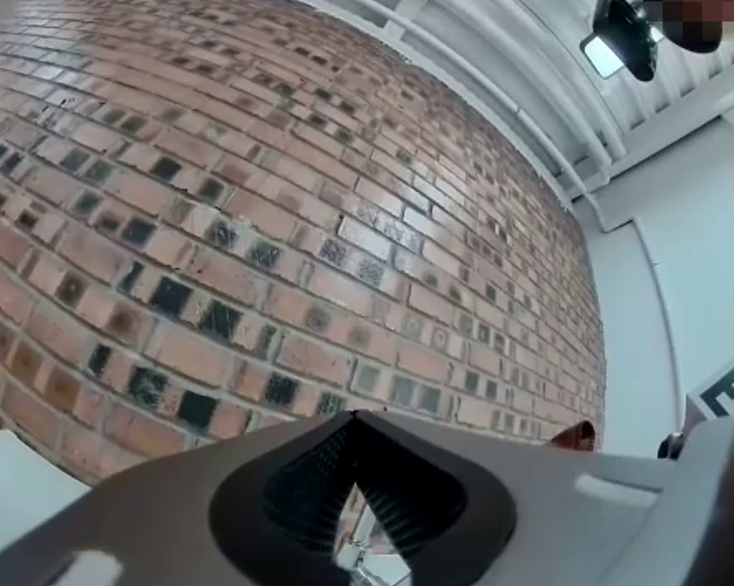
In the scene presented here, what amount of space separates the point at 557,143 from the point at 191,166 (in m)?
1.878

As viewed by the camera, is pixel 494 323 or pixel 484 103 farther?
pixel 484 103

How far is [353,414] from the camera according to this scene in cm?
10.0

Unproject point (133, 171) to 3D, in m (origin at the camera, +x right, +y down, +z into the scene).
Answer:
(-0.380, -0.205, 0.289)

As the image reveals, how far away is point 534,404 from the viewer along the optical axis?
2.001 ft

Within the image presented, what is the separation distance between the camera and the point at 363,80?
65.8cm

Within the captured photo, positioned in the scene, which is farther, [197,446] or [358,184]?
[358,184]

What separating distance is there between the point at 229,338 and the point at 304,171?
13.28 inches

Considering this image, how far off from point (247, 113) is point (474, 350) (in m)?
0.712

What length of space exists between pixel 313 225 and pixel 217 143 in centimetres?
24.5

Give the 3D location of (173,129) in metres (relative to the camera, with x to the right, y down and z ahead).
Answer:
(-0.353, -0.308, 0.338)

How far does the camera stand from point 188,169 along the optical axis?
338mm

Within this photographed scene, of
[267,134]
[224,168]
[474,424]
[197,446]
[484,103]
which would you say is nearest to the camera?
[197,446]

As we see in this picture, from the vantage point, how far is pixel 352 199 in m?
0.484

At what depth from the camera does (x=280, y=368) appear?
33.6 cm

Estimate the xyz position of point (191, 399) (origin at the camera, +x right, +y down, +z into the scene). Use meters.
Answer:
(-0.227, 0.140, 0.266)

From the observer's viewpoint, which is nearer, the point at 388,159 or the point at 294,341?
the point at 294,341

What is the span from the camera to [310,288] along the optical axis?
392 millimetres

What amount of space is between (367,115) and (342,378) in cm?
65.8

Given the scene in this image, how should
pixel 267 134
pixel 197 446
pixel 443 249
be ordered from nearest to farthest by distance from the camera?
1. pixel 197 446
2. pixel 267 134
3. pixel 443 249

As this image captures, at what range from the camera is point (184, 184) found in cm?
33.0

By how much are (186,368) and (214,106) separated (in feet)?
1.661

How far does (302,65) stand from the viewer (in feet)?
1.808
